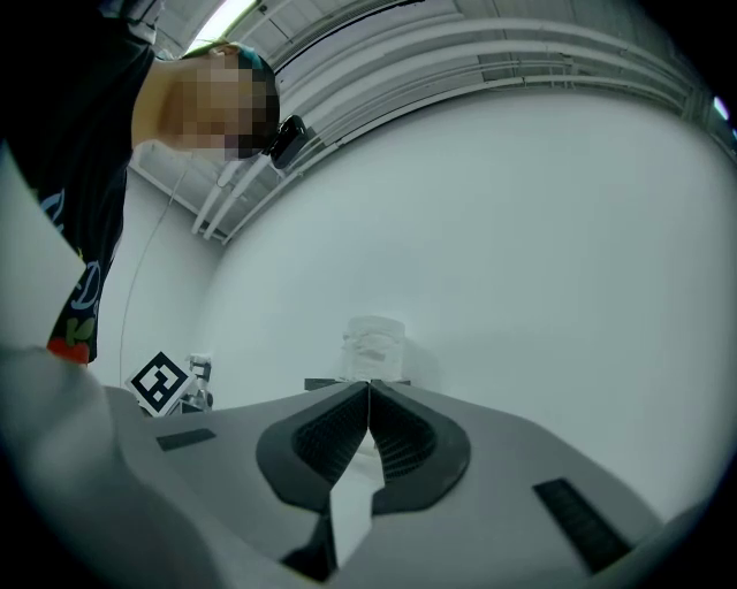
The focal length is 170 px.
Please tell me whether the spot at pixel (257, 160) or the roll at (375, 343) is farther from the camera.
The spot at pixel (257, 160).
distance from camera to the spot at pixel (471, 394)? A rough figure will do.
0.23 metres.
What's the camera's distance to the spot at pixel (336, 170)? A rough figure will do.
0.96 metres.
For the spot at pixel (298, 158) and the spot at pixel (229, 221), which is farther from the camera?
The spot at pixel (229, 221).
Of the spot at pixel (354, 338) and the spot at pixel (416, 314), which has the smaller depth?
The spot at pixel (354, 338).
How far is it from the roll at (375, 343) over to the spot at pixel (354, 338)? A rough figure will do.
0.04 metres.
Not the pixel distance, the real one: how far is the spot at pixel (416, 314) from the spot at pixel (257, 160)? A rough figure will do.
1.73 metres.
